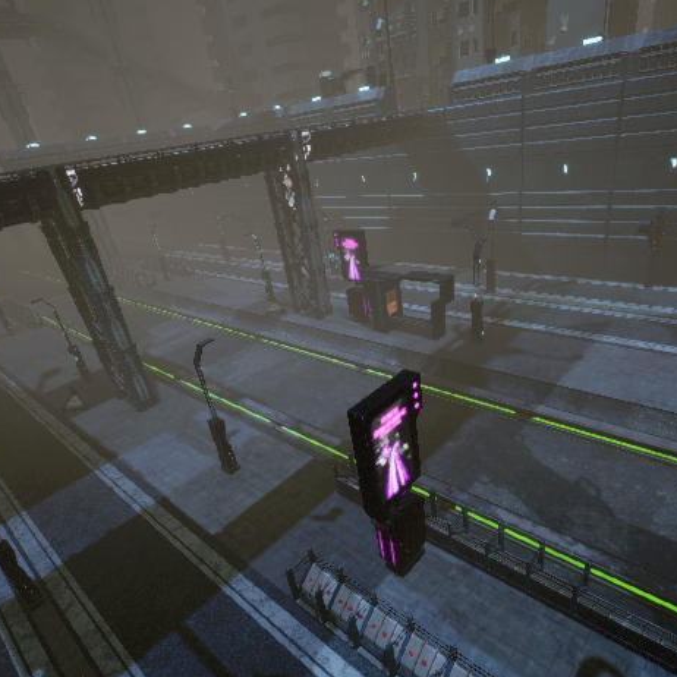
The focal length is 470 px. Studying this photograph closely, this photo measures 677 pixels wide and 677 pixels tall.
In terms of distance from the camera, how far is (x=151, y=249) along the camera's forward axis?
68905 millimetres

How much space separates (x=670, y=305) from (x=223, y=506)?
27.0m

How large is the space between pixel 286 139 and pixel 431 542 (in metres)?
23.4

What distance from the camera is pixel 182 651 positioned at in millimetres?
12371

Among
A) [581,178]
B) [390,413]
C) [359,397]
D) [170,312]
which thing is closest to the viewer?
[390,413]

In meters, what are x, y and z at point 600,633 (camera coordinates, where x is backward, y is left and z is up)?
(-10.86, -6.53, -7.37)

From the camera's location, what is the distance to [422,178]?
129 feet

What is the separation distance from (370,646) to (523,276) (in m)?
30.2

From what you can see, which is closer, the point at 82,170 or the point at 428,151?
the point at 82,170

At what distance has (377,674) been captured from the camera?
35.8ft

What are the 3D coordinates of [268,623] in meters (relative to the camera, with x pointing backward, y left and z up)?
(-12.69, 1.95, -8.05)

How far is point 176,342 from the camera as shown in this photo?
1463 inches

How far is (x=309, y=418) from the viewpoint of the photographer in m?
24.1

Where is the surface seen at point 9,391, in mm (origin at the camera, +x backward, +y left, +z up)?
(-30524, 20830, -3527)

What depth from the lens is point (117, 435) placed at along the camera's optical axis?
2341 centimetres

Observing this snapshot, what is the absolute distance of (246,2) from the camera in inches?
2510

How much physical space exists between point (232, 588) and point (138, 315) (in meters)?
35.9

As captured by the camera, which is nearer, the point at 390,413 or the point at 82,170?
the point at 390,413

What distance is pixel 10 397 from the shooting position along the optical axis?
29.7 meters

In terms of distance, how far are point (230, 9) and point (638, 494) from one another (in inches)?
2918

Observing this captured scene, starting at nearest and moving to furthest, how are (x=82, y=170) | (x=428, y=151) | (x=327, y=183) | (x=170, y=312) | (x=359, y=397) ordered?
(x=82, y=170)
(x=359, y=397)
(x=428, y=151)
(x=170, y=312)
(x=327, y=183)

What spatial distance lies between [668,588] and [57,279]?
70450 millimetres
